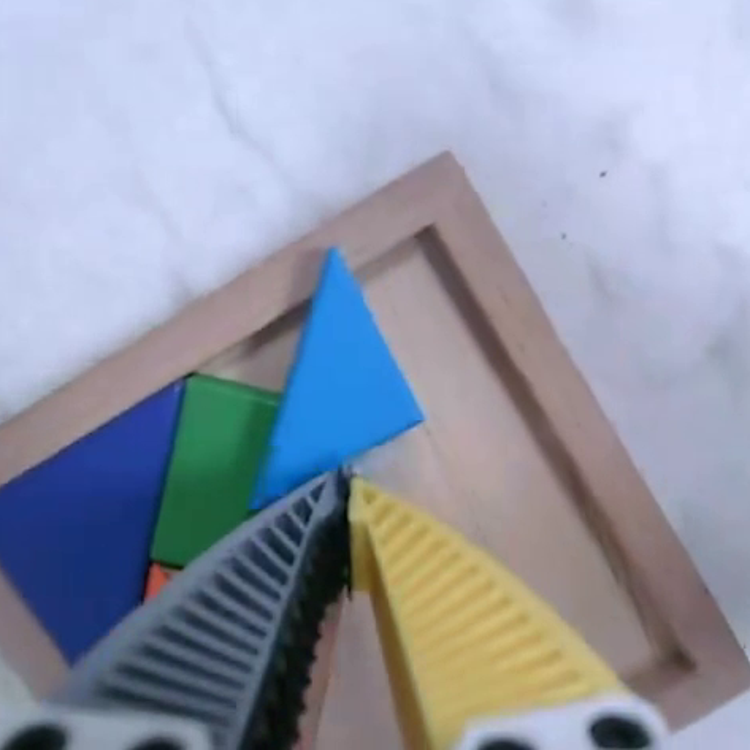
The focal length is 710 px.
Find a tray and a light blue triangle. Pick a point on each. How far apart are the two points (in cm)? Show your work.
Tray: pixel (547, 419), depth ≈ 14.2 cm
Light blue triangle: pixel (343, 378), depth ≈ 12.9 cm
Offset across the image ≈ 4.1 cm
Depth offset = 14.2 - 12.9 = 1.3 cm
Total distance = sqrt(offset across the image^2 + depth offset^2) = sqrt(4.1^2 + 1.3^2) = 4.3 cm
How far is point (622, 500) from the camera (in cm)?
14.3
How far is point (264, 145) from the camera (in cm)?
13.8
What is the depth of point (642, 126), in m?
0.140
